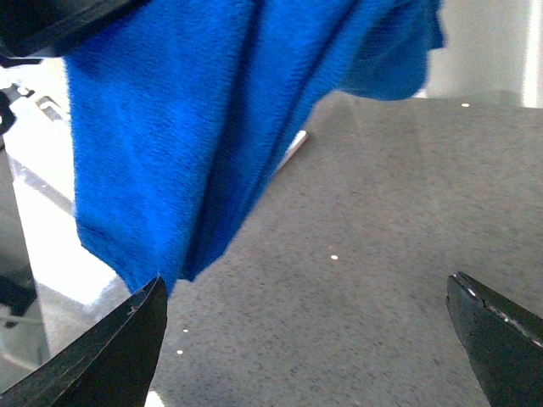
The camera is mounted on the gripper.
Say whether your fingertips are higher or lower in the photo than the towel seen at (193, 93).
lower
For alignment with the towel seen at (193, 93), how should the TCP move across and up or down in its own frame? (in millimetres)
left by 41 mm / up by 41 mm
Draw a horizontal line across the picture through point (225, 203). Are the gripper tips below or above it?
below
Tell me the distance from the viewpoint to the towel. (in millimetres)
about 140 mm
